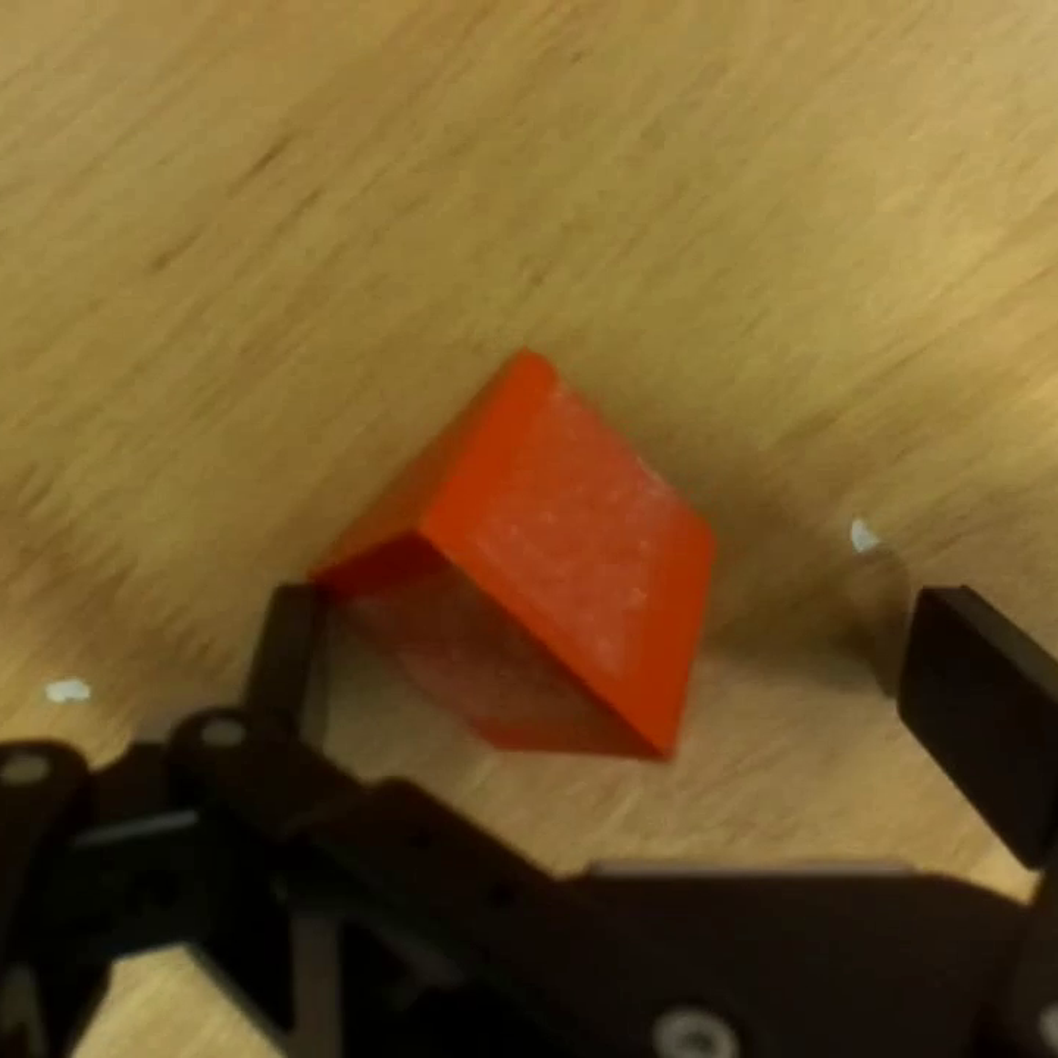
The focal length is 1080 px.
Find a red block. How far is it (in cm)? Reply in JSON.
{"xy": [517, 570], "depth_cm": 12.7}
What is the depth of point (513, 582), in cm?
12.6
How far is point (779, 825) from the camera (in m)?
0.169
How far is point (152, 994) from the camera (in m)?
0.172
